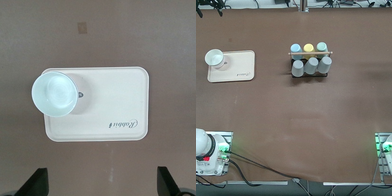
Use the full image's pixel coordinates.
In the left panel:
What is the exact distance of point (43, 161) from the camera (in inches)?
23.73

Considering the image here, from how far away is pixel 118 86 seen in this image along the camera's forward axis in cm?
53.2

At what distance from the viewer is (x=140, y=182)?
0.592 m

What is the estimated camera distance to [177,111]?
1.752ft

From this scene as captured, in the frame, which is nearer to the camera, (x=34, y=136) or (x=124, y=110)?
(x=124, y=110)

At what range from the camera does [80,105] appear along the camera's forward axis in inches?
21.80

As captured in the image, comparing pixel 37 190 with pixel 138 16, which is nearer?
pixel 37 190

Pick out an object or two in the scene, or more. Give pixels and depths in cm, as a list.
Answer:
- tray (113, 104): 54.4 cm
- bowl (55, 93): 53.3 cm

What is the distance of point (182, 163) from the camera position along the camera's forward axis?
566mm

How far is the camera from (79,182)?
60.9cm

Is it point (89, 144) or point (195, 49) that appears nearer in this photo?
point (195, 49)

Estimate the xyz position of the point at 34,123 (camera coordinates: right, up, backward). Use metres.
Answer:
(-0.192, -0.079, -0.579)

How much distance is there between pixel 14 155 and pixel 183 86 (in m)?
0.563

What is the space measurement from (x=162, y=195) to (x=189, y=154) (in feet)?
1.673

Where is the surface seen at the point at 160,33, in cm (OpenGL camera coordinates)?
(17.0, 17.7, -49.3)

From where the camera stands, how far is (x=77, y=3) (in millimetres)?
497

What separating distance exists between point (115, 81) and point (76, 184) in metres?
0.365

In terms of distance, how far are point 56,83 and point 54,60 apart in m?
0.067
